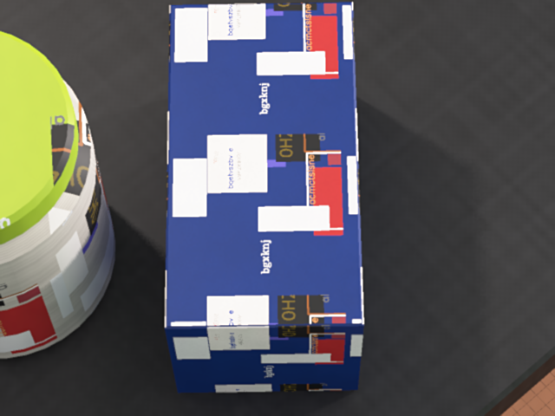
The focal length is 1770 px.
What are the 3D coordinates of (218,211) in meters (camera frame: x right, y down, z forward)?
(-0.021, 0.001, 0.619)

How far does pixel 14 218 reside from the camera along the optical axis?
57.4 cm

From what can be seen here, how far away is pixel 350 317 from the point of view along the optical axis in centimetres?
60.2

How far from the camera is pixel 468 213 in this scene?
27.38 inches

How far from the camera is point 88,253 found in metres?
0.635

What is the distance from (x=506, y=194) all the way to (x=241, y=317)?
0.481 ft

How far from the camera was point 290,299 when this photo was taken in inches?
23.83

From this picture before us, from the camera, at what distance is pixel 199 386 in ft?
2.162

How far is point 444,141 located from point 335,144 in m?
0.092

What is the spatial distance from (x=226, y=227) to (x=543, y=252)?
0.463 ft

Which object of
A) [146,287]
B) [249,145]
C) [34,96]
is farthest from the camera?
[146,287]

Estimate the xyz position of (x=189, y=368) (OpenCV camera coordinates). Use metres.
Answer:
(-0.032, 0.058, 0.641)

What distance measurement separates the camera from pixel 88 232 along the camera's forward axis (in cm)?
62.5

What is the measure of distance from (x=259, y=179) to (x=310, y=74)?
4.6 centimetres

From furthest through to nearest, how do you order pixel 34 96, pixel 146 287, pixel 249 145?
pixel 146 287, pixel 249 145, pixel 34 96

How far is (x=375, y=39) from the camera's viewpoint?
0.728 m

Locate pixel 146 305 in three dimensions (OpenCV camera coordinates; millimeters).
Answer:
(-50, 38, 681)

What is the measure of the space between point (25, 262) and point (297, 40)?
0.432 ft

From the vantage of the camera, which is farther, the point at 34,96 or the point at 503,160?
the point at 503,160

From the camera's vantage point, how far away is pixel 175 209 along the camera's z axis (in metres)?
0.620

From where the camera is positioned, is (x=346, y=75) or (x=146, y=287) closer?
(x=346, y=75)

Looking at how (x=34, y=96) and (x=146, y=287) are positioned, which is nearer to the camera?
(x=34, y=96)
